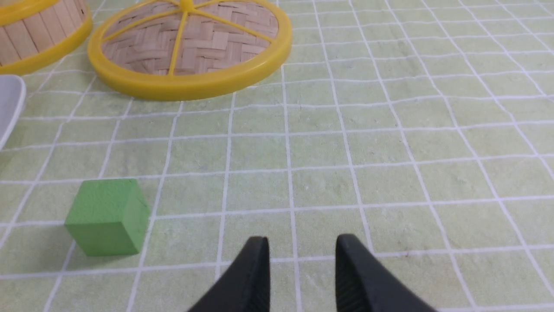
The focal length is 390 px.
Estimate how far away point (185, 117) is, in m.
0.35
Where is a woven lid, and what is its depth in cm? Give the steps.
Location: (220, 42)
Edge pixels: (104, 39), (276, 35)
Span in the image = √((276 - 104)² + (39 - 35)²) = 172 px
True span ≈ 18.4 cm
Depth = focal length · true span / span in the image = 390 · 18.4 / 172 = 41.7 cm
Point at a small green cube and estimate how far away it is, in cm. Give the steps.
Location: (106, 220)
Edge pixels: (65, 219), (149, 216)
Span in the image = √((149 - 65)² + (219 - 216)²) = 84 px
True span ≈ 5.1 cm
Depth = focal length · true span / span in the image = 390 · 5.1 / 84 = 23.7 cm
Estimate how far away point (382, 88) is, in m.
0.38
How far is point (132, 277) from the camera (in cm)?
24.2
